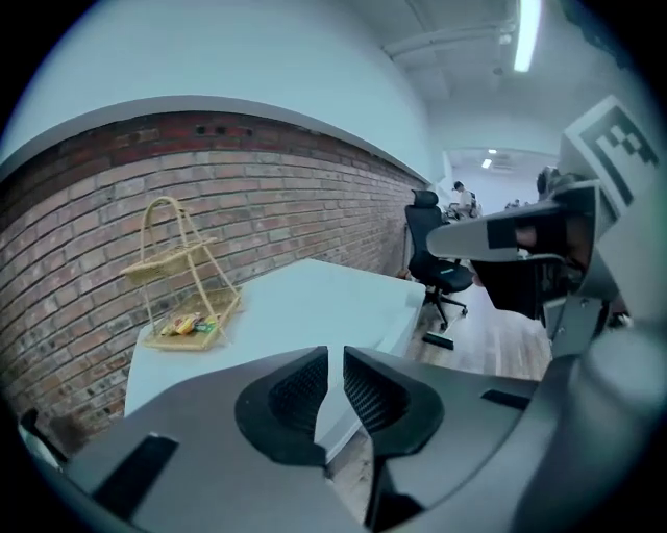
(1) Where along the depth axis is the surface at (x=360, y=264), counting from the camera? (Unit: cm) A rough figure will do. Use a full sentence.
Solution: The photo places the surface at (x=360, y=264) at a depth of 127 centimeters.
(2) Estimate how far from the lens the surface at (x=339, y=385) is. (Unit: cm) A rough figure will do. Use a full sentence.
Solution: Looking through the camera, the surface at (x=339, y=385) is about 22 centimeters away.
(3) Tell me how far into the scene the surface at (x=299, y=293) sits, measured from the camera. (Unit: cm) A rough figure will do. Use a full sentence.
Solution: The depth of the surface at (x=299, y=293) is 51 centimeters.
